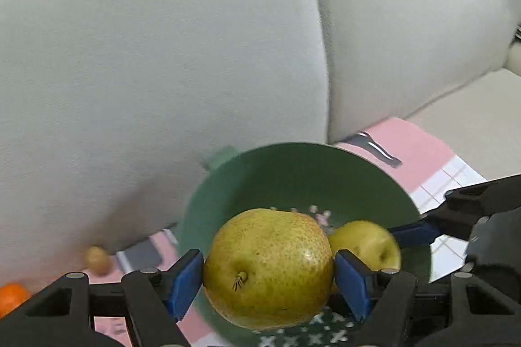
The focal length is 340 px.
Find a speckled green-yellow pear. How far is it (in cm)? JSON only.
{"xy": [268, 272], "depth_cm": 12.1}
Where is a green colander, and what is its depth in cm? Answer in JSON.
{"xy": [302, 182], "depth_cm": 31.9}
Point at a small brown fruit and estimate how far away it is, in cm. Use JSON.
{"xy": [97, 258], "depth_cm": 28.1}
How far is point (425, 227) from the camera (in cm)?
23.2
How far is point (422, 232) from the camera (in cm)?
23.6
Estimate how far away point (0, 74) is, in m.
0.196
